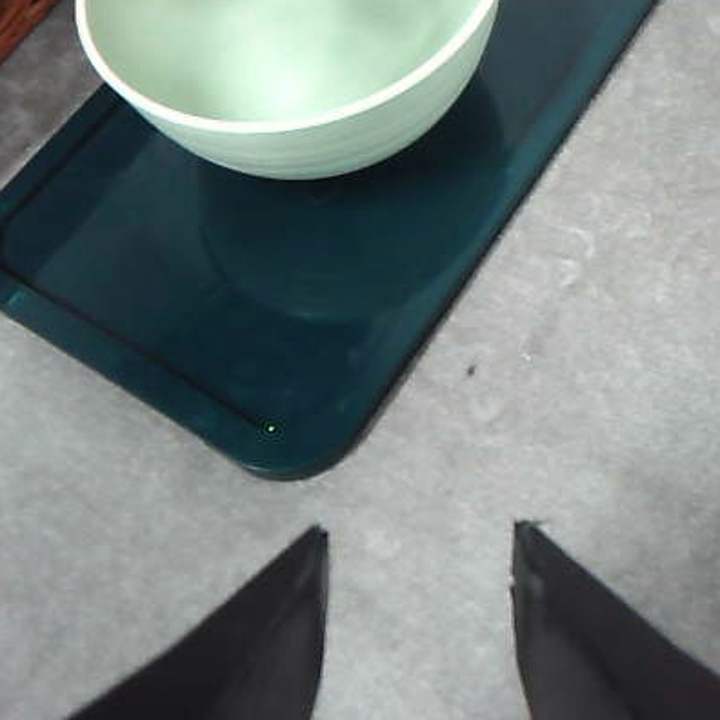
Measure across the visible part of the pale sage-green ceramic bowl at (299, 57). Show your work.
Real size ~ 11.3 cm
Edge pixels: (86, 50), (482, 50)
Apparent size = 482 - 86 = 396 px
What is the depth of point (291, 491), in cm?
24.6
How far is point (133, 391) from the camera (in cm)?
26.0
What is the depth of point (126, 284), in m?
0.279
